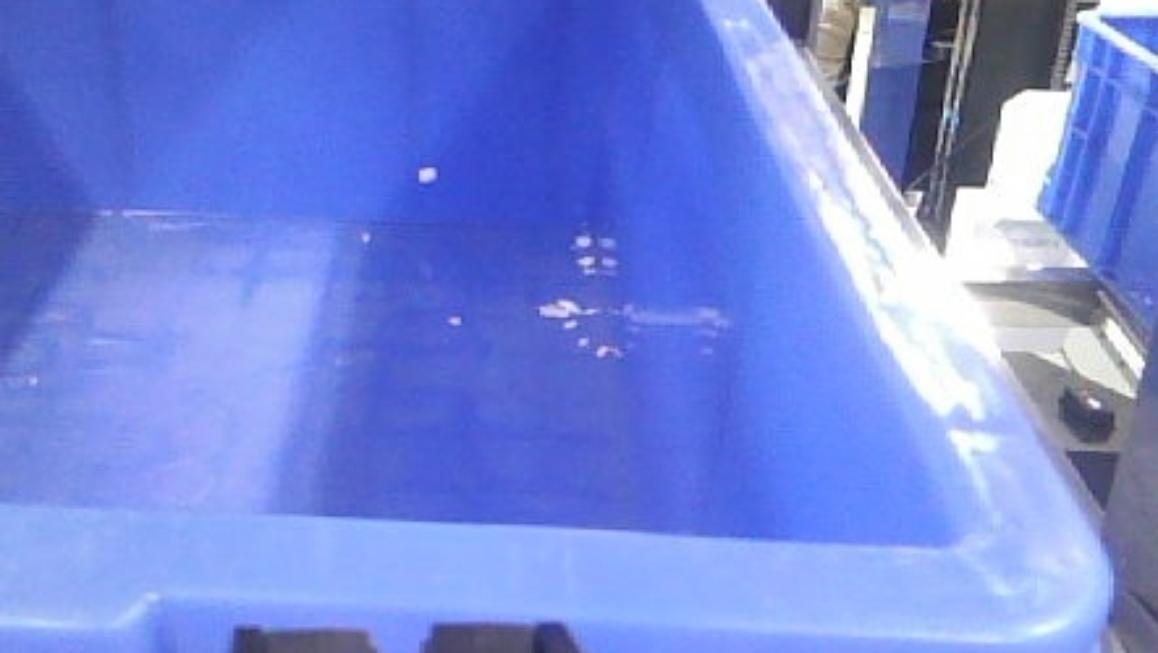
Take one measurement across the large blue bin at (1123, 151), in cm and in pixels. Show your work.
True size ≈ 18.6 cm
Opposite edges: (1096, 268), (1156, 16)
Apparent size = √((1156 − 1096)² + (268 − 16)²) = 259 px
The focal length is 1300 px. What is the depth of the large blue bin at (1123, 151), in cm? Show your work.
Depth = focal length × true size / apparent size = 1300 × 18.6 / 259 = 93.4 cm
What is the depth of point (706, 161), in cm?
35.5
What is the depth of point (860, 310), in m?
0.216
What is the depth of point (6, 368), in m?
0.515
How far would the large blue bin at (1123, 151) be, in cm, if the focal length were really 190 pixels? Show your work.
Depth = focal length × true size / apparent size = 190 × 18.6 / 259 = 13.6 cm
